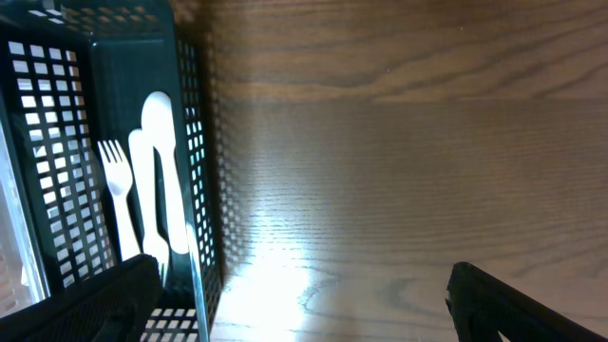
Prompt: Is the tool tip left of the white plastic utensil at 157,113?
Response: no

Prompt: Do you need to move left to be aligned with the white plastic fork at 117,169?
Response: yes

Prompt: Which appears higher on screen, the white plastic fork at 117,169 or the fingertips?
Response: the white plastic fork at 117,169

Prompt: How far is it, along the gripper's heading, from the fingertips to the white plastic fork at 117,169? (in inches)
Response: 7.6 in

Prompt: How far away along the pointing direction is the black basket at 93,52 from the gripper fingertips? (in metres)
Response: 0.218 m

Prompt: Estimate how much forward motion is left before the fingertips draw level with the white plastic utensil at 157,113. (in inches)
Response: 8.0 in

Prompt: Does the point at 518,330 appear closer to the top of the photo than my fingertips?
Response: no

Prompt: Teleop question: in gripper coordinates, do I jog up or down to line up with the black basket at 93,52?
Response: up

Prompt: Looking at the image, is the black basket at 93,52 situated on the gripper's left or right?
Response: left

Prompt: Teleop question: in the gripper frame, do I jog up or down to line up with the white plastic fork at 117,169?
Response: down

